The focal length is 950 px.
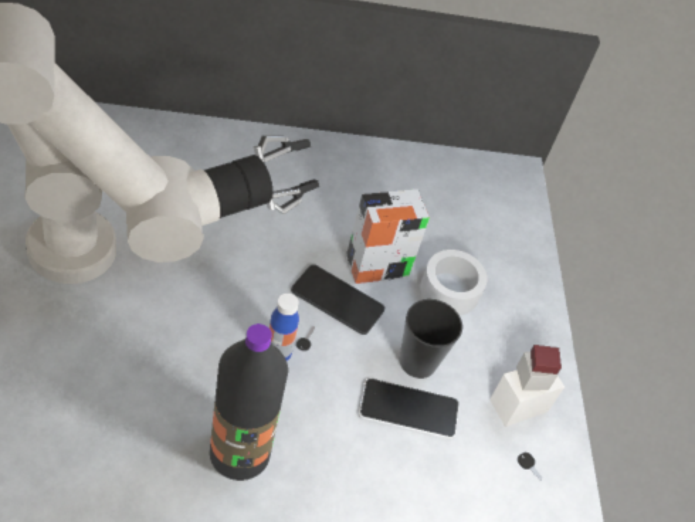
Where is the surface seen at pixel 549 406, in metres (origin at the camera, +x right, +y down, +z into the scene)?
(0.320, 0.230, 1.493)

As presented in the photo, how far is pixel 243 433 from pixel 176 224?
0.305 m

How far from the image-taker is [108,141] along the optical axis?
1.288m

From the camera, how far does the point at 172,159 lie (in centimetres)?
138.1

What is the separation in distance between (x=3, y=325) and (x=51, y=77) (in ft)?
1.388

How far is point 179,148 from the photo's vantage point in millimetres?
1733

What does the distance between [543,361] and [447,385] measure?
7.16 inches

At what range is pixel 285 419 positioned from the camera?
142.8cm

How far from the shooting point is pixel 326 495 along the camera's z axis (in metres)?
1.361

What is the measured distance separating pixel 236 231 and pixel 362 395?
14.68 inches

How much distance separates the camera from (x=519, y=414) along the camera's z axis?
1464 mm

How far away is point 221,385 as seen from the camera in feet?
3.900

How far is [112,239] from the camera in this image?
154.0cm

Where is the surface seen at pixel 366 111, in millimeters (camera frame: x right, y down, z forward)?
(36, -278, 1784)

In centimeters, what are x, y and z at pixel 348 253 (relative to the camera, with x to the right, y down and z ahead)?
(0.2, -1.3, 162.8)

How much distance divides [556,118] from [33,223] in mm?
953

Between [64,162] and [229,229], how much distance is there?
35.7 centimetres

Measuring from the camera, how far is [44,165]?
1342 millimetres
